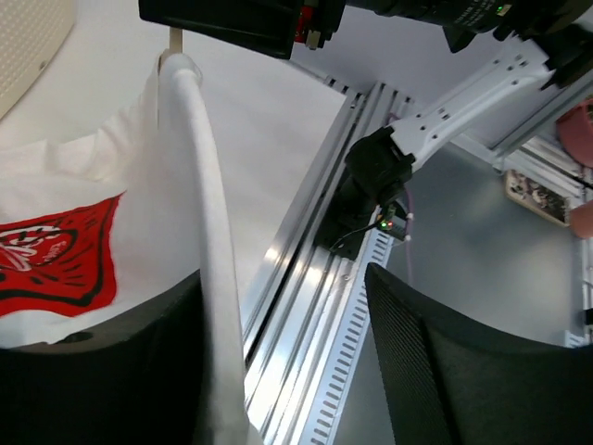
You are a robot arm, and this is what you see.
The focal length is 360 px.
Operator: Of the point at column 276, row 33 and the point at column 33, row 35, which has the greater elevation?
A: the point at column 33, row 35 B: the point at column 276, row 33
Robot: B
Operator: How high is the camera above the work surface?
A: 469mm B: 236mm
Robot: A
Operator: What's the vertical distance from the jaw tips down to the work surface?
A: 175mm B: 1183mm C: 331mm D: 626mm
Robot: C
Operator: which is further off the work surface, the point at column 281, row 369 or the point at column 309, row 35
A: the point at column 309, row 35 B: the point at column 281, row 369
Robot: A
